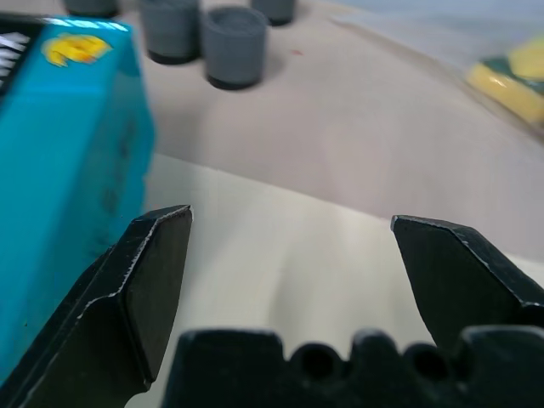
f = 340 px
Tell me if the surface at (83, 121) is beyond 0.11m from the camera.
Yes
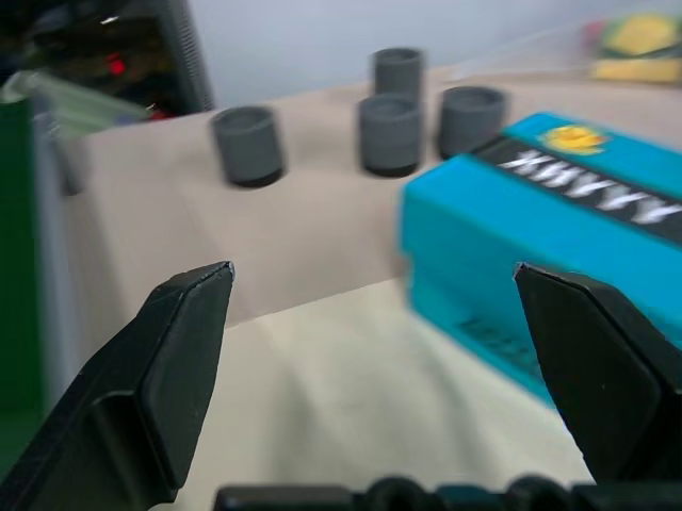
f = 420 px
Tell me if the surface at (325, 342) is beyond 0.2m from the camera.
Yes
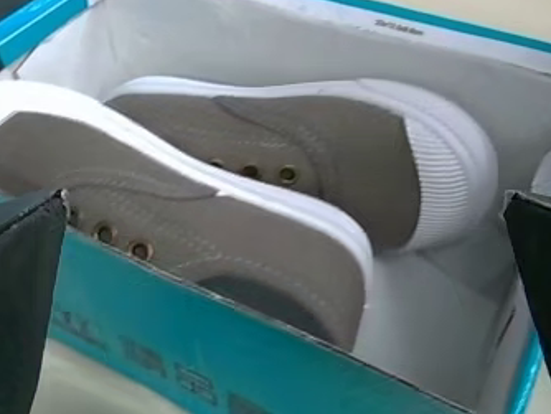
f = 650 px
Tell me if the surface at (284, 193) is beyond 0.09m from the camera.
Yes
